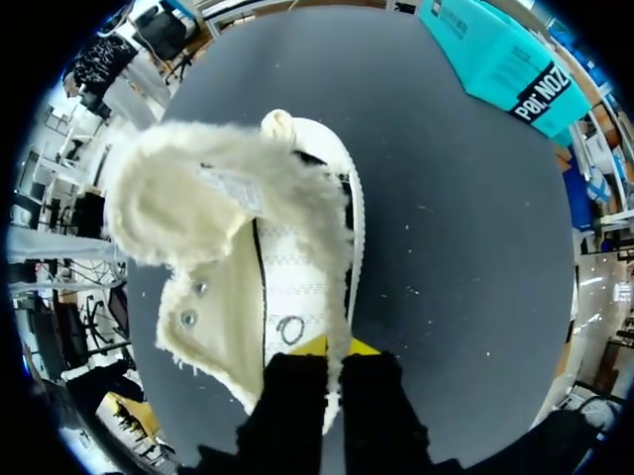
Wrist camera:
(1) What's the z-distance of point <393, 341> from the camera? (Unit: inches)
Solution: That's 6.5 inches.
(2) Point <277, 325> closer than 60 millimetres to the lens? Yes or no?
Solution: No.
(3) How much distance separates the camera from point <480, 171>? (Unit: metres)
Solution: Around 0.171 metres.
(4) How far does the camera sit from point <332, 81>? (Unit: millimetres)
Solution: Depth: 189 millimetres.
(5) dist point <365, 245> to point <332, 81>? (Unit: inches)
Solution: I get 8.1 inches.
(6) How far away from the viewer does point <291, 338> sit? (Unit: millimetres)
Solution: Approximately 152 millimetres.
